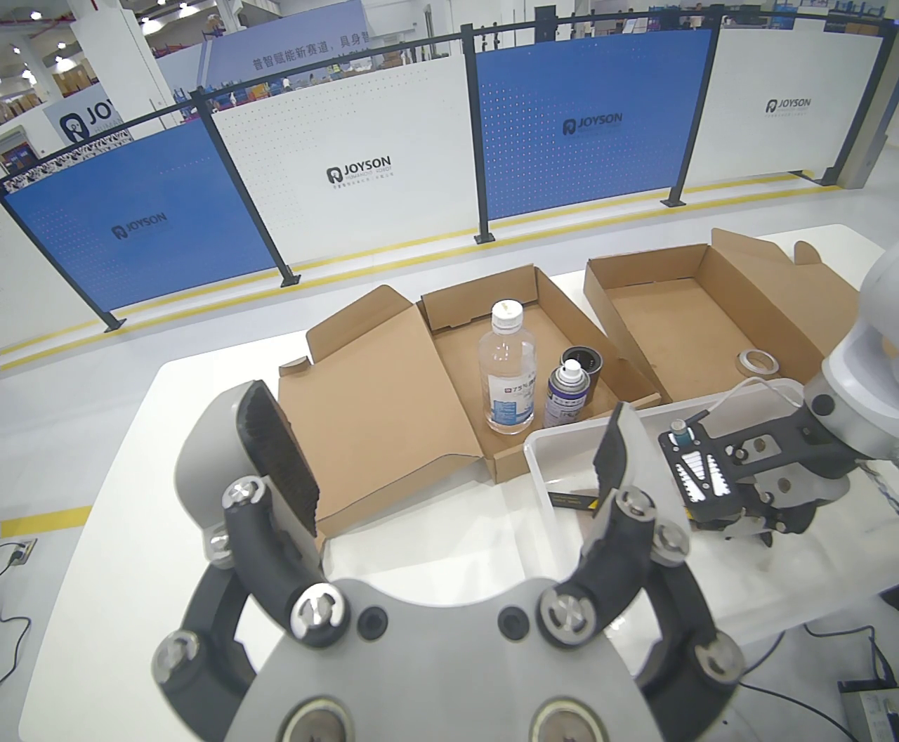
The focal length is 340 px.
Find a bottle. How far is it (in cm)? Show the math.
Pixel: (507, 354)
Opposite edges: (480, 369), (536, 365)
Span in pixels = √((536 - 480)² + (369 - 365)²) = 56 px
Real span ≈ 6.0 cm
Distance from the camera = focal length · real span / span in pixels = 340 · 6.0 / 56 = 36.4 cm
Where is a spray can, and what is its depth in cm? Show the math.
Pixel: (569, 382)
Opposite edges: (548, 391), (586, 396)
Span in pixels = √((586 - 548)² + (396 - 391)²) = 38 px
Real span ≈ 4.1 cm
Distance from the camera = focal length · real span / span in pixels = 340 · 4.1 / 38 = 36.7 cm
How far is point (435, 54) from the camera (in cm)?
176.1
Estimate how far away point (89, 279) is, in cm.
225.8
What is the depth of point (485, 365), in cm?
37.5
